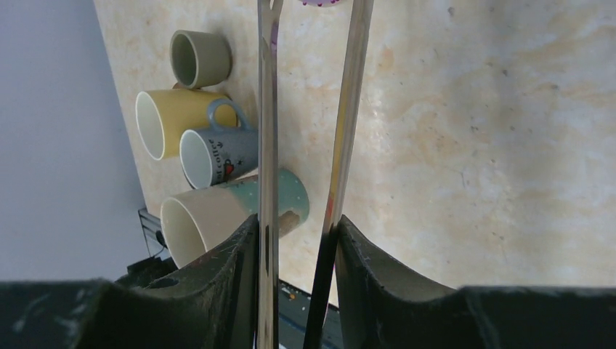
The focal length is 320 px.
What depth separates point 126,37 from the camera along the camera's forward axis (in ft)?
1.925

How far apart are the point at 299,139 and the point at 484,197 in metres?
0.191

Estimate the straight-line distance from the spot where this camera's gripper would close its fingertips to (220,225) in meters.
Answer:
0.156

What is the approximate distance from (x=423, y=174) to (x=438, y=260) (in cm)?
7.9

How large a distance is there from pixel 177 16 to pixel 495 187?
18.16 inches

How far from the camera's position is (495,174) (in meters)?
0.225

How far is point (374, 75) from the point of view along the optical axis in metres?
0.268

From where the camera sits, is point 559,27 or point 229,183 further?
point 229,183

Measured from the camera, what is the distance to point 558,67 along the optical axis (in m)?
0.186

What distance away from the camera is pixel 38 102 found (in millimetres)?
651

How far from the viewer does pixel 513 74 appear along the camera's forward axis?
202 mm

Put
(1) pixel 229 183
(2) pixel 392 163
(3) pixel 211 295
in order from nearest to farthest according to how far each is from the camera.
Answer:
(3) pixel 211 295, (2) pixel 392 163, (1) pixel 229 183

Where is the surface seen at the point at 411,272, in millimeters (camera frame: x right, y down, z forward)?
(27, 25, 83)

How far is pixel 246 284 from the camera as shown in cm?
9.6

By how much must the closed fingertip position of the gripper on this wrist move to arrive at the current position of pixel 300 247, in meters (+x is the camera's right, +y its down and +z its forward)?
(-0.006, 0.070, 0.253)

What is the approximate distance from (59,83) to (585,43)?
0.864 metres

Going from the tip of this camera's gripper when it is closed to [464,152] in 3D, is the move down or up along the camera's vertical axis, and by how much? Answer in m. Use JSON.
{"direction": "up", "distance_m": 0.039}

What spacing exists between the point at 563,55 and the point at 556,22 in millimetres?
20

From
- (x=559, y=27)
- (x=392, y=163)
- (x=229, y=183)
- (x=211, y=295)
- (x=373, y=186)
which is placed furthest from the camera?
(x=229, y=183)

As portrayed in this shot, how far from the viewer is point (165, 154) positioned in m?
0.355

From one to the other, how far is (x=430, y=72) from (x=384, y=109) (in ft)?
0.158

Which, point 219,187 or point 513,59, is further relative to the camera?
point 219,187

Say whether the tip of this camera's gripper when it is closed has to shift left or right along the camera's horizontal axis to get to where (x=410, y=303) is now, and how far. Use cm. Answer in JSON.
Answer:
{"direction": "right", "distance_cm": 1.9}

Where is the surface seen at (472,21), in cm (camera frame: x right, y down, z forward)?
(11.0, -10.4, 20.9)

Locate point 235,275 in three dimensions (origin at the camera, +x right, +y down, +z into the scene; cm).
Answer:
(-1.9, 2.6, 8.3)

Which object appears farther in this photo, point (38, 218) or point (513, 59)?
point (38, 218)

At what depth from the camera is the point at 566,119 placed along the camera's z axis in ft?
0.623
